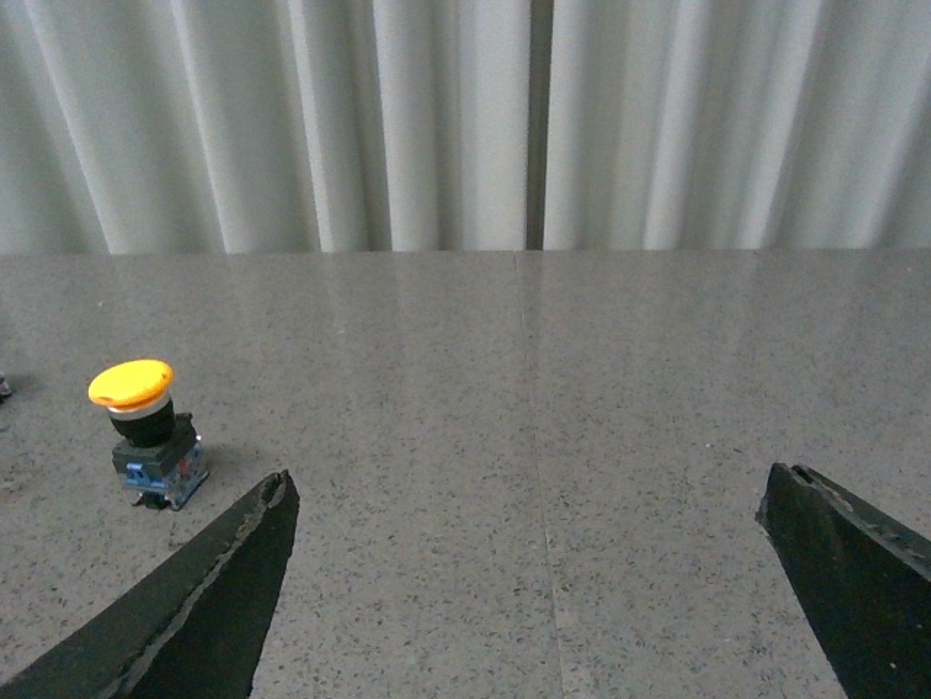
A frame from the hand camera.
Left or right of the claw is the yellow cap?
Left
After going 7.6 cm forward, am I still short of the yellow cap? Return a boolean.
True
